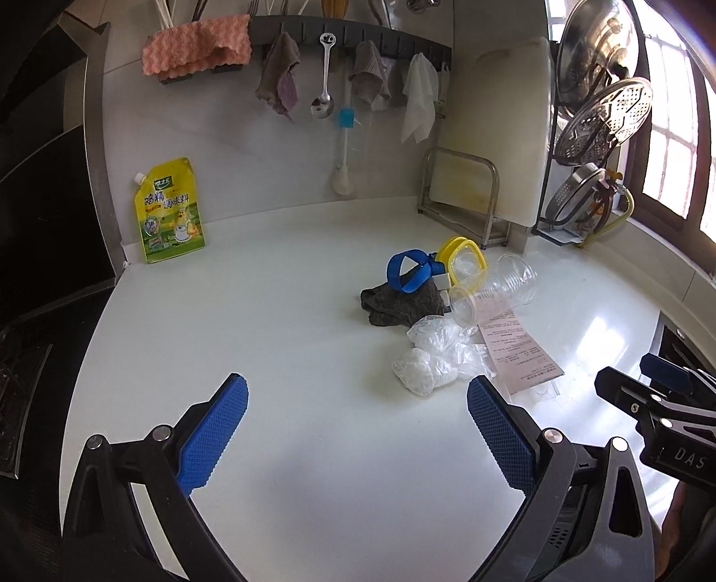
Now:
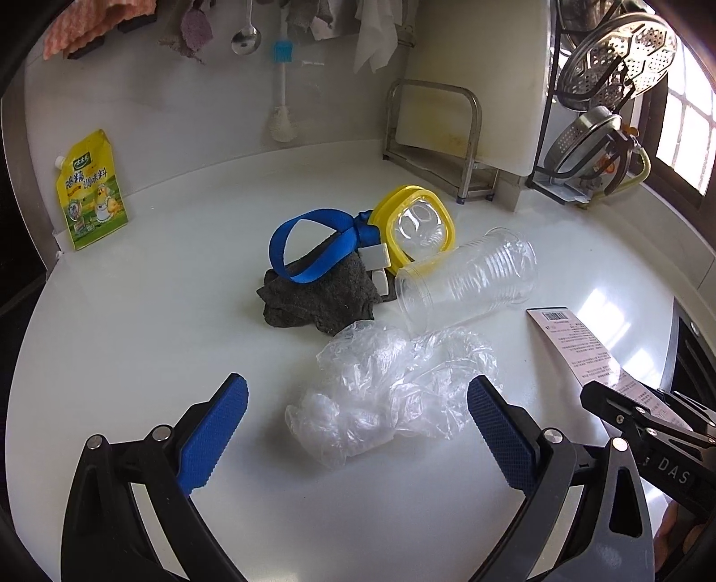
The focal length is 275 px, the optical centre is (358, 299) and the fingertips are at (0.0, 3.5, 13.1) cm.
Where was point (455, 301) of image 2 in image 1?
[487, 304]
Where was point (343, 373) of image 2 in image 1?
[428, 337]
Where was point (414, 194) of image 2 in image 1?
[462, 242]
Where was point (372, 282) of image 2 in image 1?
[441, 297]
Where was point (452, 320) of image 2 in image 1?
[485, 317]
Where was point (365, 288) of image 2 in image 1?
[438, 299]
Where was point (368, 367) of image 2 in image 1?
[441, 334]
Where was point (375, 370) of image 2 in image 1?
[445, 336]
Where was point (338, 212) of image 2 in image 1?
[421, 252]
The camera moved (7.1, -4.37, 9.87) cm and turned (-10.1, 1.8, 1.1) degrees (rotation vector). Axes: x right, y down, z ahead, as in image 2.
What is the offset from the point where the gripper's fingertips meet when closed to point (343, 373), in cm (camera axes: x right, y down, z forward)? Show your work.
Same point in image 1: (428, 337)
Lens distortion: small
Without the rotation = (428, 337) rotated by (10.1, -1.8, -1.1) degrees = (419, 287)
Shift in y = 287 - 373 = -86 px
Pixels from centre = 287 - 299 = -12 px
Depth = (focal length × move down - pixels from centre × move ahead) / shift = (275 × (-4.37) - (-12) × 9.87) / (-86) = (-1201.75 - (-118.44)) / (-86) = -1083.31 / (-86) = 12.6 cm
Right of the camera = (x - centre x) × depth / focal length = (343 - 358) × 12.6 / 275 = -0.7 cm
Down from the camera = (y - centre y) × depth / focal length = (373 - 299) × 12.6 / 275 = 3.4 cm
Offset = (right, down, depth) - fingertips = (-0.7, 3.4, 12.6) - (0.0, 3.5, 13.1) = (-0.7, -0.1, -0.5) cm
Between the fingers? yes
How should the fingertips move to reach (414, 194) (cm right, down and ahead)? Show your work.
Same point in image 1: (462, 242)
Lens distortion: too large to triangulate
Depth by eye ≈ 19.4 cm
Right of the camera ≈ 4.2 cm
Down from the camera ≈ -8.0 cm
Offset = (right, down, depth) - fingertips = (4.2, -8.0, 19.4) - (0.0, 3.5, 13.1) = (4.2, -11.5, 6.3) cm
Between the fingers? no
